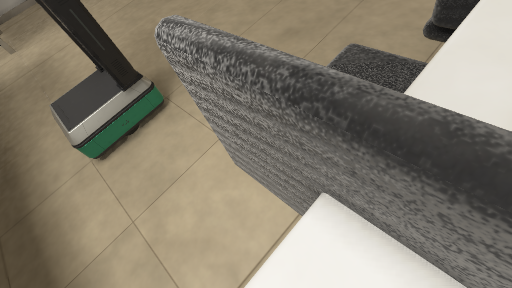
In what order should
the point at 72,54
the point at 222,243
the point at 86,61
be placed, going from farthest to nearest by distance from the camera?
the point at 72,54 → the point at 86,61 → the point at 222,243

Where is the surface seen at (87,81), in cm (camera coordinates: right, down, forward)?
(-106.1, -39.4, 166.0)

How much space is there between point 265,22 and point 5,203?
206.2 centimetres

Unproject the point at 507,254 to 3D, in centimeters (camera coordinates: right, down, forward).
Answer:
(15.3, 6.7, 16.0)

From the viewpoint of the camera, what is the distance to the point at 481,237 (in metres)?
0.166

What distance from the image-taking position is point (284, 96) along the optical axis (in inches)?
8.99

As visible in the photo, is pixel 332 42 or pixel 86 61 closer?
pixel 332 42

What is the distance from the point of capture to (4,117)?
2.212m

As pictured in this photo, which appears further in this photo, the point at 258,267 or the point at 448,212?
the point at 258,267

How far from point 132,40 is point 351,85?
104.23 inches

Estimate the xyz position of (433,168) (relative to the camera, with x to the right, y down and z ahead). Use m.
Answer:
(0.108, 0.015, 0.161)

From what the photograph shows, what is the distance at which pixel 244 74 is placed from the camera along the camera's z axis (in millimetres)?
257

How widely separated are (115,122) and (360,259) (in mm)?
1558

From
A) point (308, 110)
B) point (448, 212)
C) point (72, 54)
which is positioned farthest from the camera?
point (72, 54)

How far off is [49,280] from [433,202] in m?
1.600

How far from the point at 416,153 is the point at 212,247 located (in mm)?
1058

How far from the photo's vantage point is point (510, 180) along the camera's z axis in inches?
5.45

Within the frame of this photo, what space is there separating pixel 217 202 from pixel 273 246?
0.330 m

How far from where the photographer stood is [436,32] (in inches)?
29.81

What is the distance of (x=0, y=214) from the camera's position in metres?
1.551

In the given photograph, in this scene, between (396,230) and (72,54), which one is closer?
(396,230)

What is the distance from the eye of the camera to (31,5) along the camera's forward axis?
12.991 feet

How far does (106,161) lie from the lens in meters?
1.565
